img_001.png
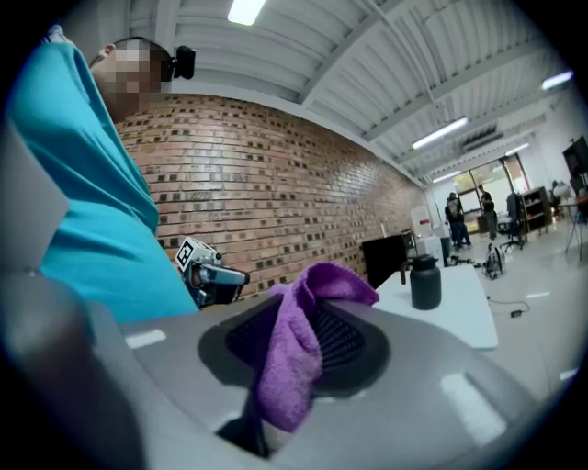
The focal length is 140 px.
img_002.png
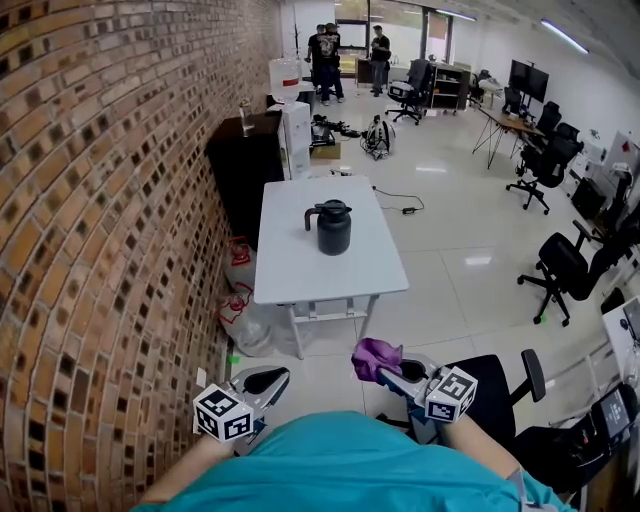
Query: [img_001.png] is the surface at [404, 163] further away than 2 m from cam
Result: yes
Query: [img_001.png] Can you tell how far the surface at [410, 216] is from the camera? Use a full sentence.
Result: Along the camera's viewing axis, the surface at [410, 216] is 2.419 m out.
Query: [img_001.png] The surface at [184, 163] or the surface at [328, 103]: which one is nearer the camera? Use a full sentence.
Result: Of the surface at [184, 163] and the surface at [328, 103], the lower depth value goes to the surface at [184, 163].
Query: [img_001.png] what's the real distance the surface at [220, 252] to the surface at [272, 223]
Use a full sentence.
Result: Measured point to point, the surface at [220, 252] and the surface at [272, 223] are 0.356 m apart.
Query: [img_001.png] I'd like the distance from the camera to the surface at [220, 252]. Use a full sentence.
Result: The surface at [220, 252] appears at a camera distance of 0.678 m.
